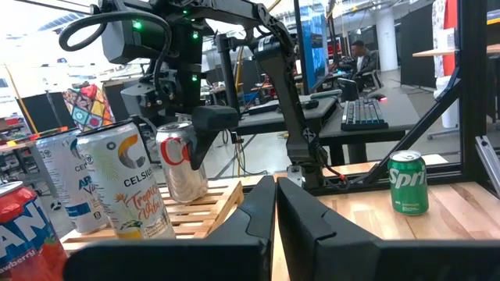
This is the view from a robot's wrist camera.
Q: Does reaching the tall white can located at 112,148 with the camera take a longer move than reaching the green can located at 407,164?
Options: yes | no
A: no
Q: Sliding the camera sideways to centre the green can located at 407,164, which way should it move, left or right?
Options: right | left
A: right
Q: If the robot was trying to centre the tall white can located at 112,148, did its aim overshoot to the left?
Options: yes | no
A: no
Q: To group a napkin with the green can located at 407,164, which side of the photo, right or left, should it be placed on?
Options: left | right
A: right
